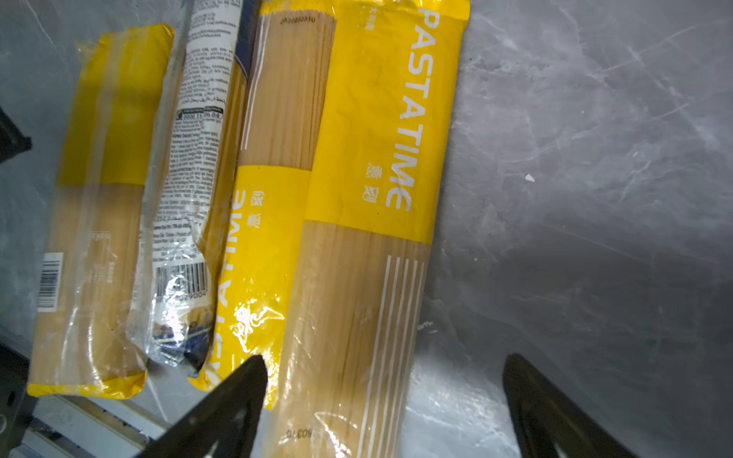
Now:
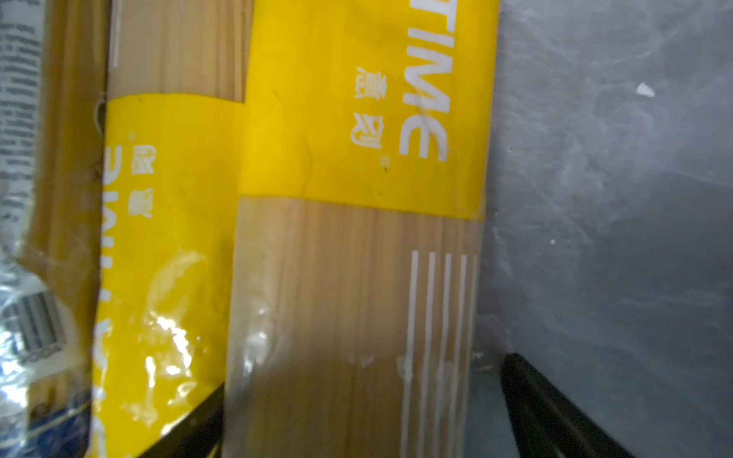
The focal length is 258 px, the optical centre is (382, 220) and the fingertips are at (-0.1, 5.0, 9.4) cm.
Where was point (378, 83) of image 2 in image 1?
[377, 171]
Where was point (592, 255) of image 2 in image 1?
[497, 269]
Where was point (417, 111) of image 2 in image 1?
[396, 185]
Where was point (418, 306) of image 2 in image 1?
[389, 283]
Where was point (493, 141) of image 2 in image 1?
[445, 199]
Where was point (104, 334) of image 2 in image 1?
[226, 288]
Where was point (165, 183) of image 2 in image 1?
[268, 211]
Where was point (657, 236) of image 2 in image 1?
[533, 260]
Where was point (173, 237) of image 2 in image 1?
[269, 239]
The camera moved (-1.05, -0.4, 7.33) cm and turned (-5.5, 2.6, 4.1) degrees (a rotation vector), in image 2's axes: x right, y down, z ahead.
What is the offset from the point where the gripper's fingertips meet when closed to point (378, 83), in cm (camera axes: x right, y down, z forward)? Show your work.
Match in image 1: (377, 171)
Lens distortion: small
Corrected for the turn = (377, 171) rotated by (5.5, -2.6, -4.1) degrees = (361, 146)
Parallax in y = 146 - 83 = 63 px
Pixels from centre = 146 - 220 = -74 px
Depth = (focal length * move down - pixels from centre * move ahead) / parallax = (258 * (-0.4) - (-74) * 7.33) / 63 = (-103.2 - (-542.42)) / 63 = 439.22 / 63 = 7.0 cm
Right of the camera ≈ -0.1 cm
Down from the camera ≈ -3.5 cm
From the fingertips = (right, down, depth) - fingertips = (-0.1, -3.5, 7.0) - (-0.1, 5.0, 9.4) = (0.0, -8.5, -2.4) cm
Between the fingers? no
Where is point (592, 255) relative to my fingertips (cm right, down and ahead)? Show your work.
Match in image 1: (497, 269)
Lens distortion: small
Corrected for the turn = (497, 269) rotated by (5.5, -2.6, -4.1) degrees = (484, 235)
Parallax in x = 484 - 592 = -108 px
Pixels from centre = 484 - 382 = 102 px
Depth = (focal length * move right - pixels from centre * move ahead) / parallax = (258 * (-1.05) - 102 * 7.33) / (-108) = (-270.9 - 747.66) / (-108) = -1018.56 / (-108) = 9.4 cm
Right of the camera = (x - centre x) * depth / focal length = (592 - 382) * 9.4 / 258 = 7.7 cm
Down from the camera = (y - centre y) * depth / focal length = (255 - 220) * 9.4 / 258 = 1.3 cm
From the fingertips = (right, down, depth) - fingertips = (7.7, 1.3, 9.4) - (-0.1, 5.0, 9.4) = (7.8, -3.7, 0.0) cm
Between the fingers? no
